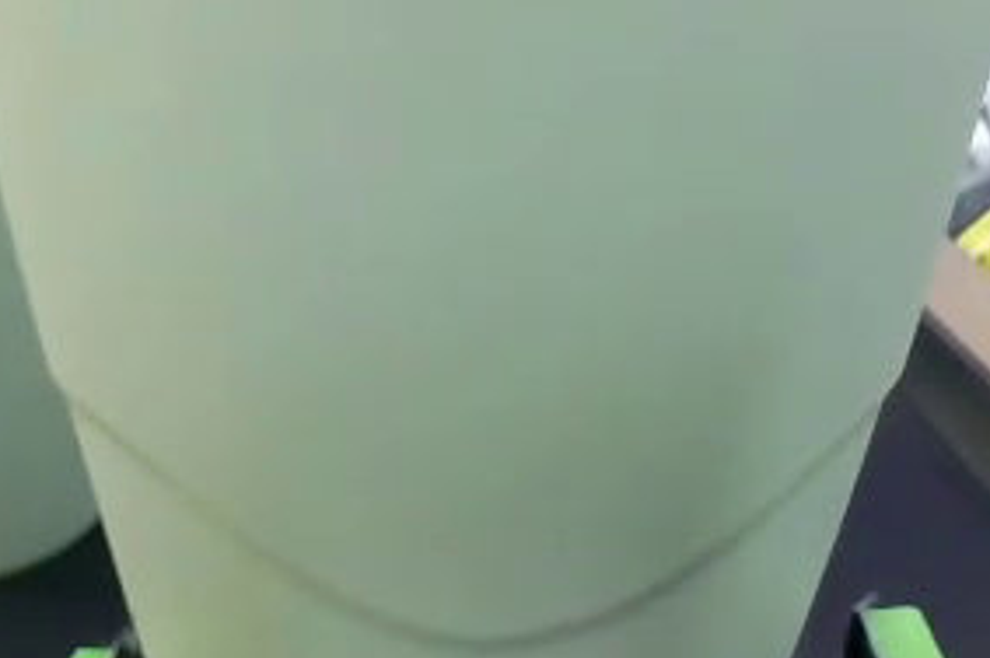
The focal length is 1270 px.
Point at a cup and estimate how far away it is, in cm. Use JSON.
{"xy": [477, 82], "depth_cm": 6.4}
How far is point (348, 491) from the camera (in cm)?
8.5
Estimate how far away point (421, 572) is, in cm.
8.9
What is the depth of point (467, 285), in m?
0.072
